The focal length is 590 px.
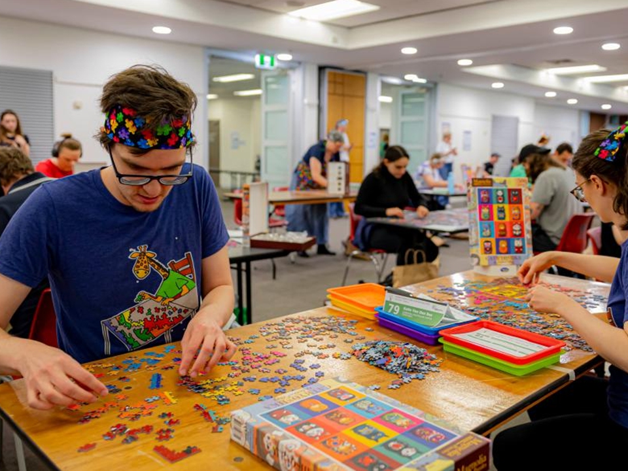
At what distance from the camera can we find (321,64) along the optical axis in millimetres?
11337

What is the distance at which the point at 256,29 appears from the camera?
8.37m

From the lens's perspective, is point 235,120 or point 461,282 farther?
point 235,120

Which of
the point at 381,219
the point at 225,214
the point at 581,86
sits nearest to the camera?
the point at 381,219

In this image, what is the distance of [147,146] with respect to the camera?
149cm

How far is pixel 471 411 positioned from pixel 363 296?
0.92 metres

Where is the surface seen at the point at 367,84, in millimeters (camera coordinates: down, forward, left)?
(-3220, 12447, -1150)

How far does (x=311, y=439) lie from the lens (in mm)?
1100

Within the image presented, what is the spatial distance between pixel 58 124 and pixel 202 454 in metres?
8.20

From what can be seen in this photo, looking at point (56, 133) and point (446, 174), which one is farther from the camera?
point (446, 174)

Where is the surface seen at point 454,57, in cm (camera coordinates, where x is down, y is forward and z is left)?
(-315, 1031, -250)

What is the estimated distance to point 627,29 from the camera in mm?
7885

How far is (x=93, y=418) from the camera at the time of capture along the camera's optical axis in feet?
4.31

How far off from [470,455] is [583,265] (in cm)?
155

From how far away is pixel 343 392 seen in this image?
132 cm

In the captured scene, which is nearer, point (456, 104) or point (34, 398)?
point (34, 398)

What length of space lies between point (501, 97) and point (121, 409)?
53.7 ft

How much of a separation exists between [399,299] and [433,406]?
0.63m

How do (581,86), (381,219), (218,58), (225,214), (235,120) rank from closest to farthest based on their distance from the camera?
(381,219)
(218,58)
(225,214)
(581,86)
(235,120)

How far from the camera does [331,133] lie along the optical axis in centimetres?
808

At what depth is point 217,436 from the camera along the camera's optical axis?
4.06 ft

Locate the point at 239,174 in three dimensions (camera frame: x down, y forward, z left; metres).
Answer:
(-1.97, 19.23, 2.42)

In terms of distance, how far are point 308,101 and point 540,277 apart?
9038 mm
